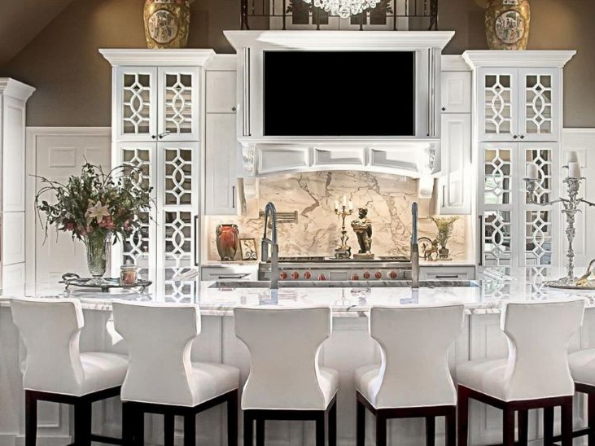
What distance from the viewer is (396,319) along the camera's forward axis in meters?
3.02

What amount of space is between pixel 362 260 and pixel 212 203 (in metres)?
1.37

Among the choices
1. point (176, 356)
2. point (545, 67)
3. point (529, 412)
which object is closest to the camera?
point (176, 356)

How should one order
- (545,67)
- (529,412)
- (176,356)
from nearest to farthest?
(176,356), (529,412), (545,67)

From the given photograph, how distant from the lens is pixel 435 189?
255 inches

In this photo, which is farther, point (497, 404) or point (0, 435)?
point (0, 435)

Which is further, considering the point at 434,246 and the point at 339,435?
the point at 434,246

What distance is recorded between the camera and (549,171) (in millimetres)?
6180

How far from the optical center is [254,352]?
3072mm

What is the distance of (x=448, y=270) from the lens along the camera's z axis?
622cm

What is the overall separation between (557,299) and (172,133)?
388 cm

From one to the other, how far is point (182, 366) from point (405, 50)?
3.88 meters

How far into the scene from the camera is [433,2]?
6.39m

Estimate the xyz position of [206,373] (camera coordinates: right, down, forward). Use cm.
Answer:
(-41, 68, 333)

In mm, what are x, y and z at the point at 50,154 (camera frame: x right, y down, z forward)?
(-2257, -630, 6812)

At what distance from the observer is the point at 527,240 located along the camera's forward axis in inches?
246

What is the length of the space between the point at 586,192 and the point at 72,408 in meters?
4.84

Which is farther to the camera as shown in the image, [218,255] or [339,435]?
[218,255]

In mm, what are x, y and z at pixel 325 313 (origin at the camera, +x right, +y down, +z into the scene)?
(116, 369, 3000)

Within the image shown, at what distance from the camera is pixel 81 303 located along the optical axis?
3605 millimetres

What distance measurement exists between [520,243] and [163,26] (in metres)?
3.57

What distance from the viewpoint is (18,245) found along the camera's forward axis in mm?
6650

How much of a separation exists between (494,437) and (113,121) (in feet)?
13.2
